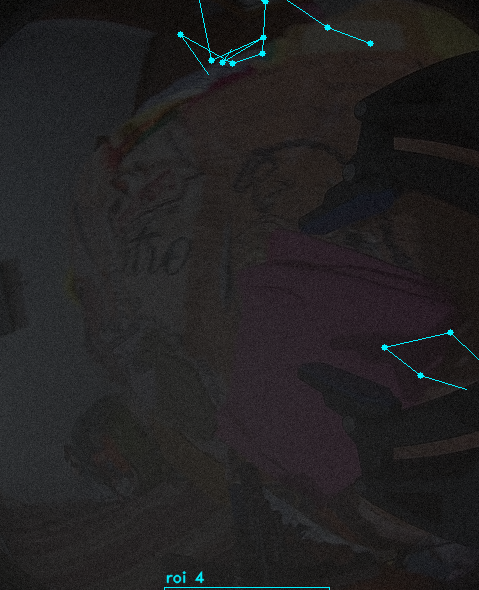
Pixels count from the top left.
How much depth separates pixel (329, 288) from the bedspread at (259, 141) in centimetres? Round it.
8cm.
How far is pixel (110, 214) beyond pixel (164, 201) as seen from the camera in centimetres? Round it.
14cm.
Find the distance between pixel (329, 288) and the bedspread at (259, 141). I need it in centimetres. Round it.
19cm.
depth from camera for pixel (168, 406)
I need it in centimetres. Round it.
52cm.
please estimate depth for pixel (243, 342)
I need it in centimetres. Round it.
21cm.
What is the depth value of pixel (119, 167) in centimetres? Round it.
32cm.
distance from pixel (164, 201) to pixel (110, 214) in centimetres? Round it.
24cm.
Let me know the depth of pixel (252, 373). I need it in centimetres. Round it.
20cm.
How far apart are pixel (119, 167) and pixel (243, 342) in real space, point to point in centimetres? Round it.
36cm.
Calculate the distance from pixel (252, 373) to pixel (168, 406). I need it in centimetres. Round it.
42cm.
